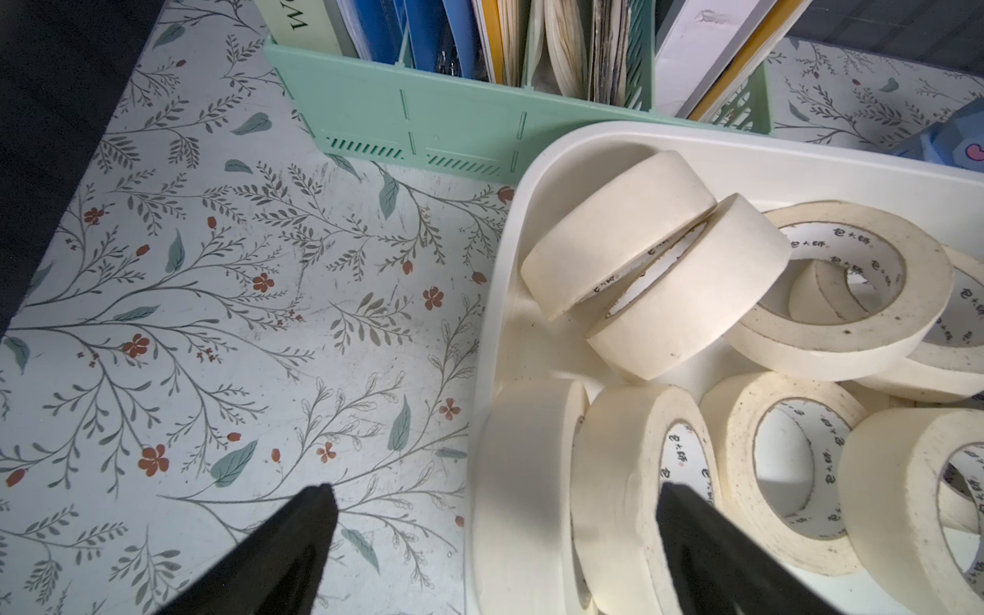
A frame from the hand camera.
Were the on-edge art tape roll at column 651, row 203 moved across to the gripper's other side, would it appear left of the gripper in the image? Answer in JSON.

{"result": "yes"}

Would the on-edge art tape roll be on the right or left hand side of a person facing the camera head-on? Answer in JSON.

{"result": "left"}

